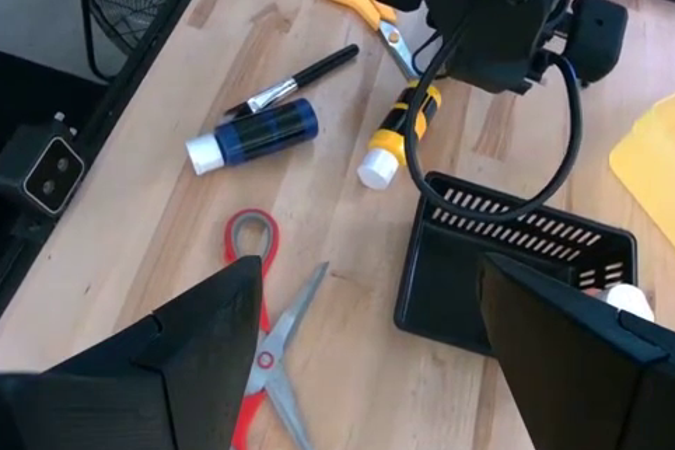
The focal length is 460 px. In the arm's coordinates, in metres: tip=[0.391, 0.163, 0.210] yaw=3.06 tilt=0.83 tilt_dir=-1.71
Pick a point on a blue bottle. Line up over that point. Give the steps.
Blue bottle: pixel (249, 135)
Going straight down, the gripper lands at: (331, 379)
Gap right in the image ≈ -0.064 m
Gap up in the image ≈ 0.164 m
Image right, in the arm's axes = (cos(yaw), sin(yaw)) = (cos(3.06), sin(3.06)) = (-0.997, 0.082)
Image up, in the arm's axes = (-sin(yaw), cos(yaw)) = (-0.082, -0.997)
Move = gap right × image right + gap up × image up = -0.064 × (-0.997, 0.082) + 0.164 × (-0.082, -0.997) = (0.050, -0.169) m
New position = tip + move = (0.391, 0.163) + (0.050, -0.169) = (0.441, -0.006) m
Length of the move = √(0.050² + (-0.169)²) = 0.176 m
Lined up before moving (within 0.02 m)? 0.176 ≥ 0.02, so no
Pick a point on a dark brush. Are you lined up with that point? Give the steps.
Dark brush: pixel (305, 75)
Going straight down, the gripper lands at: (331, 379)
Gap right in the image ≈ -0.026 m
Gap up in the image ≈ 0.242 m
Image right, in the arm's axes = (cos(yaw), sin(yaw)) = (cos(3.06), sin(3.06)) = (-0.997, 0.082)
Image up, in the arm's axes = (-sin(yaw), cos(yaw)) = (-0.082, -0.997)
Move = gap right × image right + gap up × image up = -0.026 × (-0.997, 0.082) + 0.242 × (-0.082, -0.997) = (0.006, -0.243) m
New position = tip + move = (0.391, 0.163) + (0.006, -0.243) = (0.397, -0.080) m
Length of the move = √(0.006² + (-0.243)²) = 0.243 m
Lined up (within 0.02 m)? 0.243 ≥ 0.02, so no
